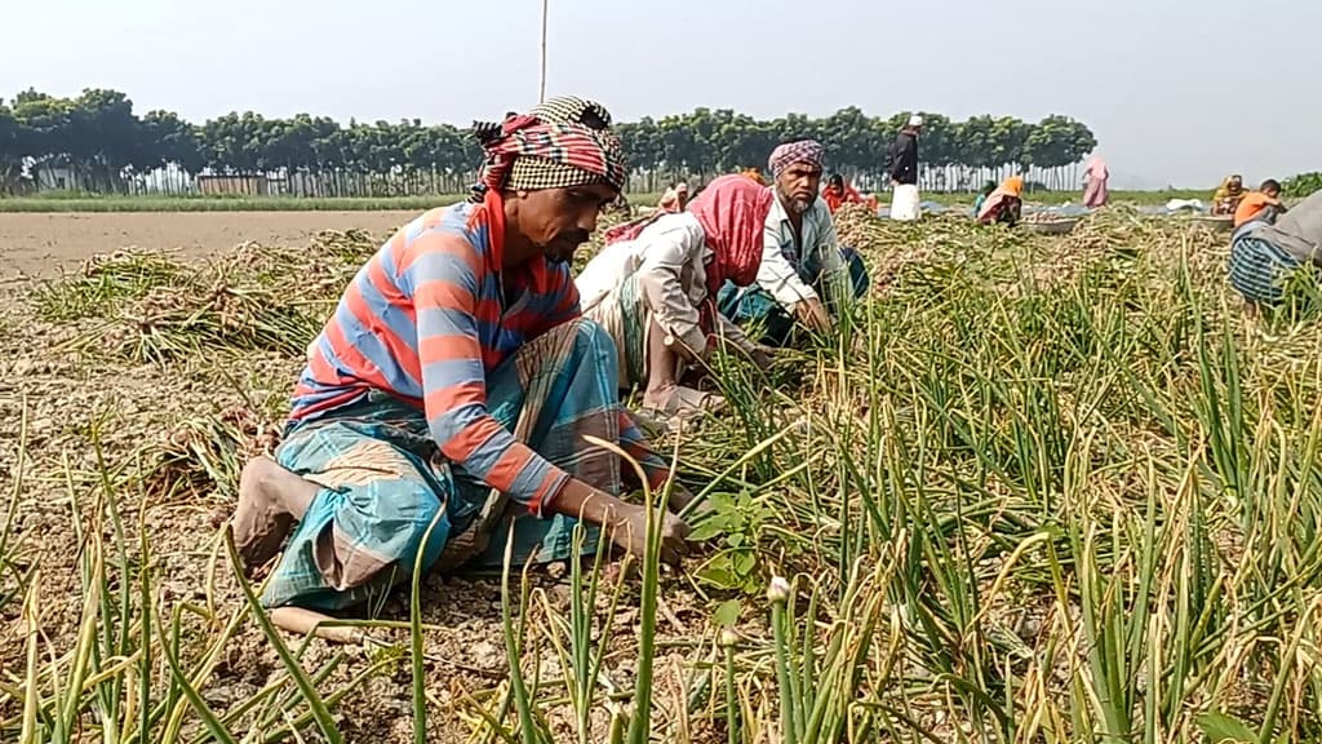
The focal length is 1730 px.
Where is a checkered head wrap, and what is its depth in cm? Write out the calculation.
Pixel: (551, 149)
Edge pixels: (487, 155), (619, 142)
Apparent span = sqrt((619 - 487)^2 + (155 - 142)^2) = 133 px
Real span ≈ 23.9 cm
Depth = focal length * real span / apparent span = 1730 * 23.9 / 133 = 310.9 cm
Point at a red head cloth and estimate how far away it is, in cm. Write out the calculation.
Pixel: (732, 227)
Edge pixels: (732, 280), (733, 173)
Apparent span = sqrt((733 - 732)^2 + (280 - 173)^2) = 107 px
Real span ≈ 30.4 cm
Depth = focal length * real span / apparent span = 1730 * 30.4 / 107 = 491.5 cm
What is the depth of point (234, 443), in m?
3.789
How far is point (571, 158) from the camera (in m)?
3.086
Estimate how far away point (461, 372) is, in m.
3.021
